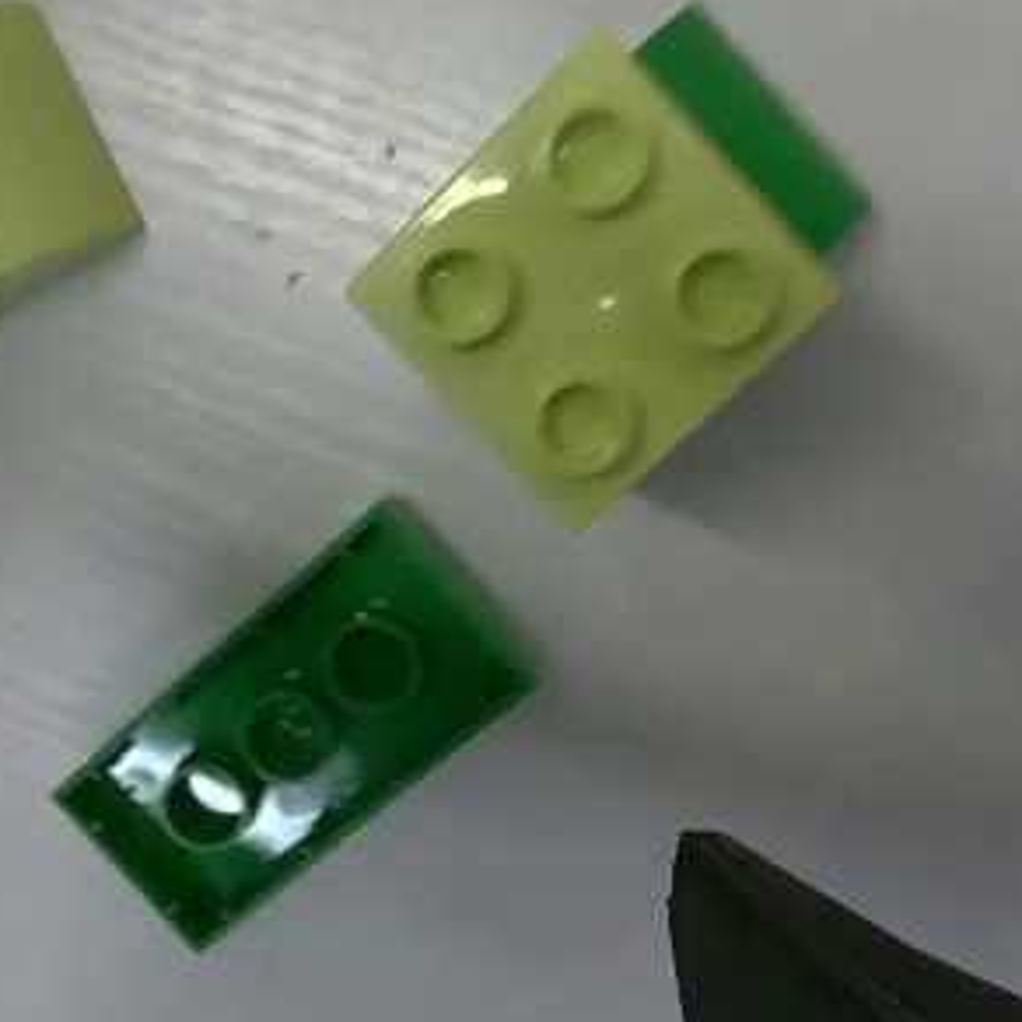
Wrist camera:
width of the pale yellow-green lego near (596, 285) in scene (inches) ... 1.2
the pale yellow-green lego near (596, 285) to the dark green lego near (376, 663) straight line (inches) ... 2.9
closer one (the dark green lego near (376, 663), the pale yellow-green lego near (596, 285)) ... pale yellow-green lego
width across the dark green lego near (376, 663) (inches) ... 1.2
